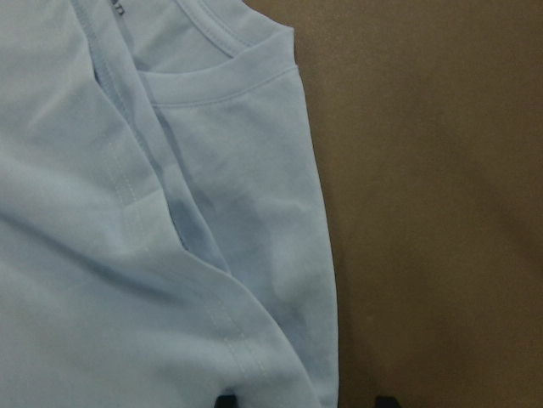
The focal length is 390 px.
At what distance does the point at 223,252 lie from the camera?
174 mm

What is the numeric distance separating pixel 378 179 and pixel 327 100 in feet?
0.144

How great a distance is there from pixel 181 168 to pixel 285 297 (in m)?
0.077

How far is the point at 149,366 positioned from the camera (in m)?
0.164

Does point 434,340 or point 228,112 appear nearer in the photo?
point 434,340

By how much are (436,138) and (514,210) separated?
4.3 cm

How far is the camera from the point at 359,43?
18.3 centimetres

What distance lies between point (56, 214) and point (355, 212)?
0.141m

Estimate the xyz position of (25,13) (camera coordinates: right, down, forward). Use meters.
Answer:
(-0.137, -0.105, 0.217)

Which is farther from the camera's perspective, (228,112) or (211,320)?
(228,112)

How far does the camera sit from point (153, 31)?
0.661 ft

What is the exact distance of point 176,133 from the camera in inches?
7.45

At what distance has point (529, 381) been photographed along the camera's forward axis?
14.6cm

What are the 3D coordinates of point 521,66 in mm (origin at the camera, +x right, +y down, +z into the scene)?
(107, -59, 168)

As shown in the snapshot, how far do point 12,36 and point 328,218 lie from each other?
0.199m

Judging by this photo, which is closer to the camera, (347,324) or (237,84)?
(347,324)

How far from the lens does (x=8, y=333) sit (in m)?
0.178

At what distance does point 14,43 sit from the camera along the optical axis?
0.701 ft

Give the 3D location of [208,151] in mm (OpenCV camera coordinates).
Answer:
(-30, -24, 185)

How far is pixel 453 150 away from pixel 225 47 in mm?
117

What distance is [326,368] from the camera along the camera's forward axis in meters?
0.157
